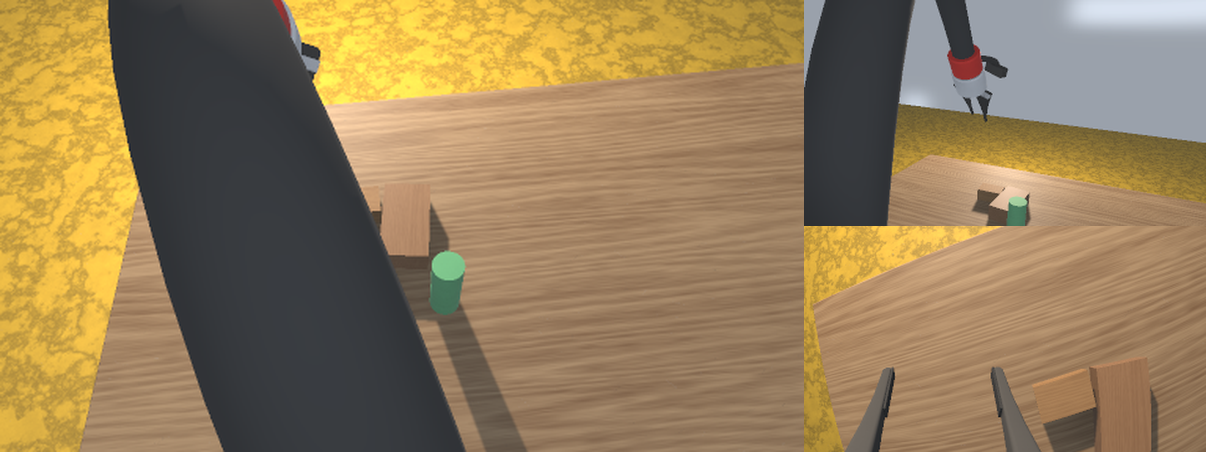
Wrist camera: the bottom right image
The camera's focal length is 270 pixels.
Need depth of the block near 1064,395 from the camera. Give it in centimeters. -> 27.1
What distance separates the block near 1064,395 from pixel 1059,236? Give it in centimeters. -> 17.8
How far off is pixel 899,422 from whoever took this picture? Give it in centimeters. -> 30.7
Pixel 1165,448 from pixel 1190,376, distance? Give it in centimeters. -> 8.9
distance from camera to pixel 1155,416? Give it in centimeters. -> 28.8
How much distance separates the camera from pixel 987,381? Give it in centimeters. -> 30.3
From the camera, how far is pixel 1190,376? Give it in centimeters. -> 28.7
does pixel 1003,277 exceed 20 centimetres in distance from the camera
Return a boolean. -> True
